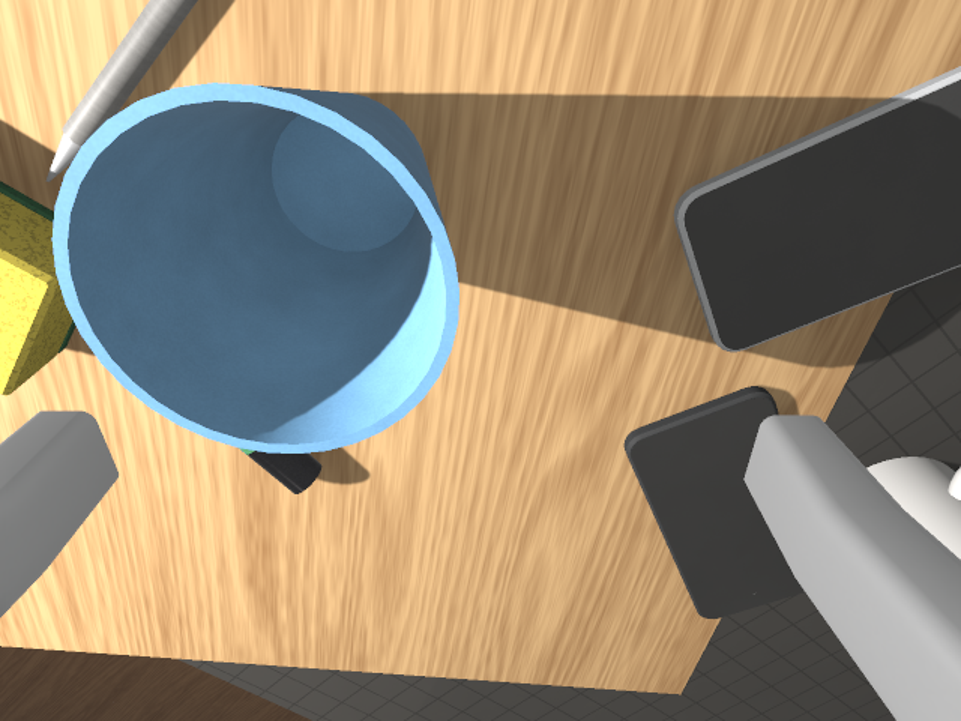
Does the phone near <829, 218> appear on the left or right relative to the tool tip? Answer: Right
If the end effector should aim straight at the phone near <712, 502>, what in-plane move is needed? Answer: Right: 4.8in; down: 6.2in
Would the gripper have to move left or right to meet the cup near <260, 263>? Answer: Left
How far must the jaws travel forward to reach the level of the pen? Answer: 5.6in
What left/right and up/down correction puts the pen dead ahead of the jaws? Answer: Left: 4.5in; up: 1.5in
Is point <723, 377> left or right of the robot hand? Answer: Right
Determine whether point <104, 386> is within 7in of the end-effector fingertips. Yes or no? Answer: No
